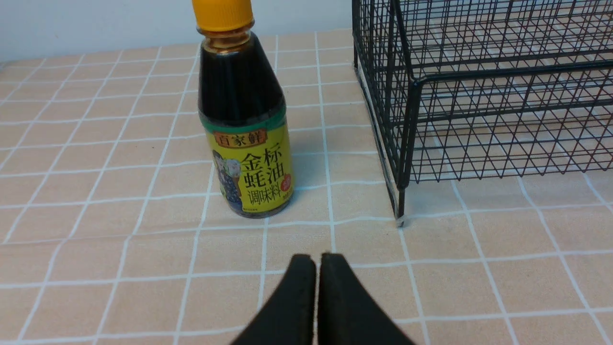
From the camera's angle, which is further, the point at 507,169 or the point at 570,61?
the point at 570,61

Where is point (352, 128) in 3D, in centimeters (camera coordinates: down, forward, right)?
(-4.5, 39.2, 4.0)

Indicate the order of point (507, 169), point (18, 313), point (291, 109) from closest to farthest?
point (18, 313) < point (507, 169) < point (291, 109)

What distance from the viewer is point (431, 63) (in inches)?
17.64

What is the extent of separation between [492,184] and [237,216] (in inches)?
7.56

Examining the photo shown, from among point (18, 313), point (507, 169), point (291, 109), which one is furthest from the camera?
point (291, 109)

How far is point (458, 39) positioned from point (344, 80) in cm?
14.5

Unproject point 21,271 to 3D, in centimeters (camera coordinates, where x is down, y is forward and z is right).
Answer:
(6.4, 29.3, -19.4)

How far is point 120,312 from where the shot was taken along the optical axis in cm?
26.4

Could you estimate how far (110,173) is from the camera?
0.368 metres

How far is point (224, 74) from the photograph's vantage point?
24.9cm

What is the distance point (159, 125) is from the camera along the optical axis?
0.419m

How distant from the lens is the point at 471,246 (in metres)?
0.284

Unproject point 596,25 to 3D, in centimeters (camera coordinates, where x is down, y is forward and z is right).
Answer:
(-18.1, 51.1, 34.1)

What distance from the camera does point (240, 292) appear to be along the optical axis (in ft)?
0.884

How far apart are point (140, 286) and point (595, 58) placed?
18.34 inches

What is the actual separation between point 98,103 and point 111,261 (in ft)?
0.754

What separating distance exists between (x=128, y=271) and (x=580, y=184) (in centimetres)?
32.5

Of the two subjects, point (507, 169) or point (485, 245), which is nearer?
point (485, 245)

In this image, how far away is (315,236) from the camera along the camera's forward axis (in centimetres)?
30.0

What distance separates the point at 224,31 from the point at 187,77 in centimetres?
27.2

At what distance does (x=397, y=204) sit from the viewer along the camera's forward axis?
30.8cm

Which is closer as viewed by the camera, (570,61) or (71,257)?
(71,257)
